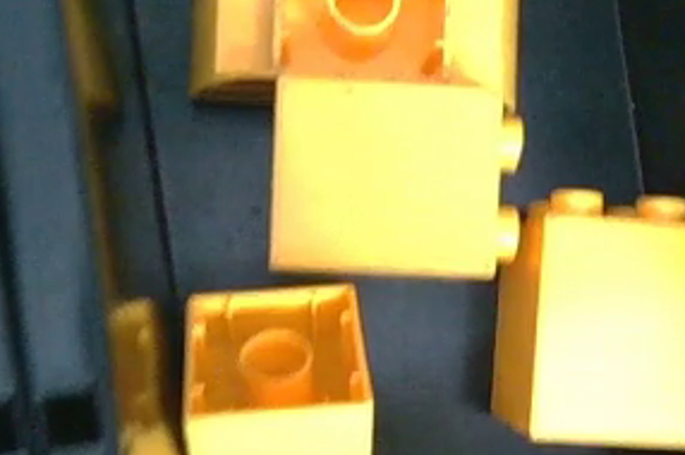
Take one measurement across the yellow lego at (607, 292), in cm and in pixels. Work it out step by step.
Physical size ≈ 4.0 cm
Edge pixels: (597, 443), (613, 209)
Apparent size = sqrt((613 - 597)^2 + (443 - 209)^2) = 235 px
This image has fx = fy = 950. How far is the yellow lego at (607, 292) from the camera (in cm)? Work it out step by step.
Distance = focal length * physical size / apparent size = 950 * 4.0 / 235 = 16.2 cm
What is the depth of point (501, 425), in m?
0.19
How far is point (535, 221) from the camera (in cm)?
16.6
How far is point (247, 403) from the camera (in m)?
0.16
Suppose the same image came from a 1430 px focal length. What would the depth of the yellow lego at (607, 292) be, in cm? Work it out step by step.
Distance = focal length * physical size / apparent size = 1430 * 4.0 / 235 = 24.3 cm
